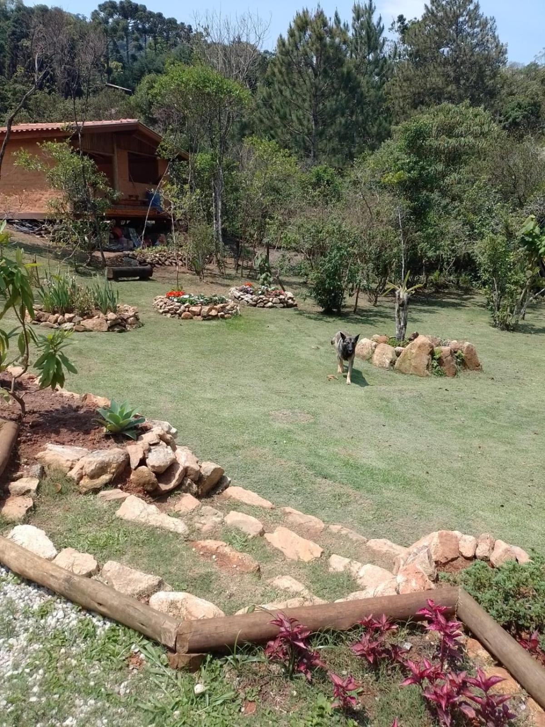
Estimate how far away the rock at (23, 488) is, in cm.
333.4
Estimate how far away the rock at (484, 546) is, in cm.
318.0
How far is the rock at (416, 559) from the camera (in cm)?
307.0
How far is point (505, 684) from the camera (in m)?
2.141
